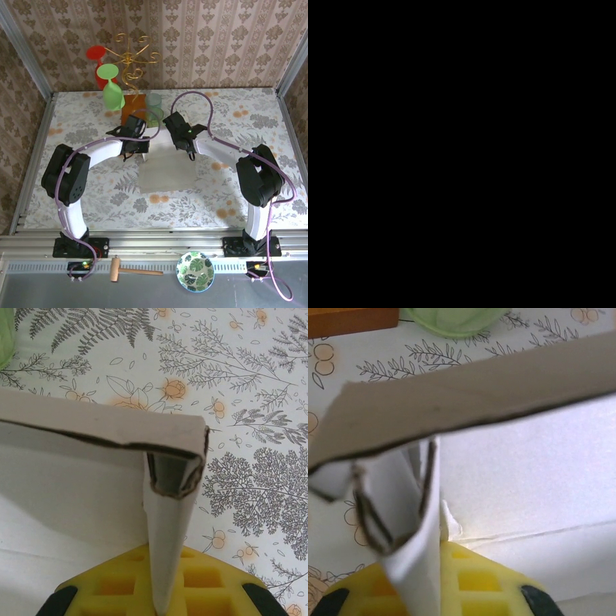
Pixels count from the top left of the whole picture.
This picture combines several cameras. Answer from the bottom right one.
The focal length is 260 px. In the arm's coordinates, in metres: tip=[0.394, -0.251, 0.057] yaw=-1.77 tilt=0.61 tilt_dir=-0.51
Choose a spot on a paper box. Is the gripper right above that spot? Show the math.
Paper box: pixel (535, 481)
Going straight down, the gripper lands at: (418, 538)
Error right in the image ≈ 0.057 m
Error up in the image ≈ 0.028 m
Image right, in the arm's axes = (cos(yaw), sin(yaw)) = (cos(-1.77), sin(-1.77)) = (-0.198, -0.980)
Image up, in the arm's axes = (-sin(yaw), cos(yaw)) = (0.980, -0.198)
Move = error right × image right + error up × image up = 0.057 × (-0.198, -0.980) + 0.028 × (0.980, -0.198) = (0.016, -0.061) m
New position = tip + move = (0.394, -0.251) + (0.016, -0.061) = (0.410, -0.312) m
Distance to move = √(0.016² + (-0.061)²) = 0.063 m
Lined up (within 0.02 m)? 0.063 ≥ 0.02, so no
